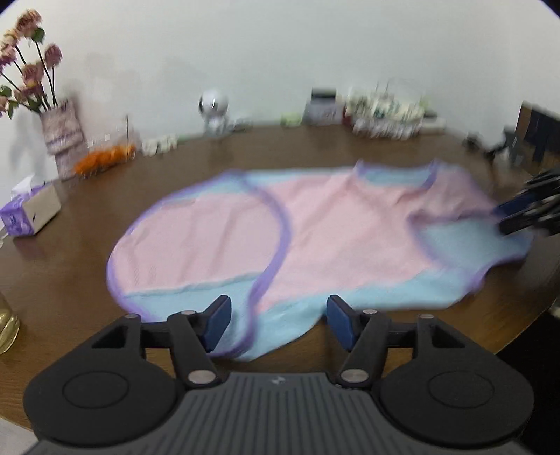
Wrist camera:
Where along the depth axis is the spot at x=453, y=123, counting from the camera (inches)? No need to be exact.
26 inches
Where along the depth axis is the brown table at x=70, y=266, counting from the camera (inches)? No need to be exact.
10 inches
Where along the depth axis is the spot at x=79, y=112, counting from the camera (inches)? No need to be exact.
24 inches
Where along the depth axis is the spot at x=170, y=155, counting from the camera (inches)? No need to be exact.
23 inches
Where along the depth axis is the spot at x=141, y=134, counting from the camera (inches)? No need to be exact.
28 inches
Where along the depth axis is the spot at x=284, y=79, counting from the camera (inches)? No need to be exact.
27 inches
